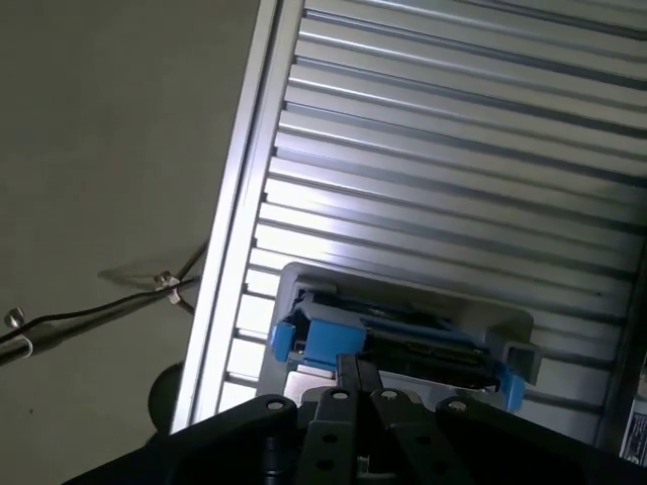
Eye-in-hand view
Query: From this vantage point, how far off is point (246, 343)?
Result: about 34.8 centimeters
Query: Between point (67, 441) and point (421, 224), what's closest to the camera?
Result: point (421, 224)
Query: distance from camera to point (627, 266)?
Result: about 34.4 centimeters
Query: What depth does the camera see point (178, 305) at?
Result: about 114.4 centimeters
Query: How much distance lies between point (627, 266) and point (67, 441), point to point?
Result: about 142.1 centimeters
